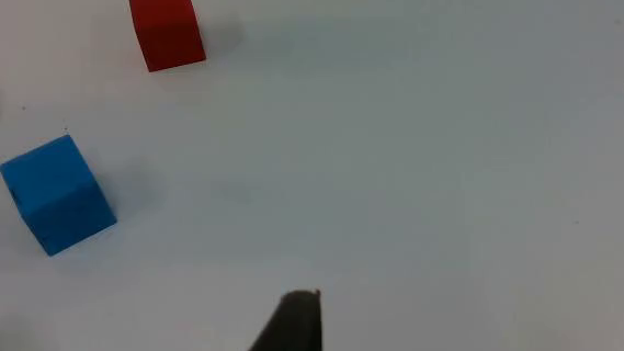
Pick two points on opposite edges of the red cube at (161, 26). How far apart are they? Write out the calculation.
Physical size ≈ 4.8 cm
Edges: (136, 33), (196, 18)
Apparent size = √((196 − 136)² + (33 − 18)²) = 62 px
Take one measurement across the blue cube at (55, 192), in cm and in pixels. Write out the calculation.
Physical size ≈ 6.8 cm
Edges: (34, 149), (80, 241)
Apparent size = √((80 − 34)² + (241 − 149)²) = 103 px
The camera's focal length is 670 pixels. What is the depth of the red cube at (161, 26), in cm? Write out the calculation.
Distance from the camera = focal length × physical size / apparent size = 670 × 4.8 / 62 = 51.9 cm
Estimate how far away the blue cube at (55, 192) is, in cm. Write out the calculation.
Distance from the camera = focal length × physical size / apparent size = 670 × 6.8 / 103 = 44.2 cm
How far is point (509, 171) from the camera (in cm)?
49.0
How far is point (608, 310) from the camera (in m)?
0.417
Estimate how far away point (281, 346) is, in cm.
9.2
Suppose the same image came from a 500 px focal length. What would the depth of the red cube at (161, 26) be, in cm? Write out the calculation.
Distance from the camera = focal length × physical size / apparent size = 500 × 4.8 / 62 = 38.7 cm
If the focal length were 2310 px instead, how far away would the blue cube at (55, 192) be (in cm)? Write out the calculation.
Distance from the camera = focal length × physical size / apparent size = 2310 × 6.8 / 103 = 152.5 cm
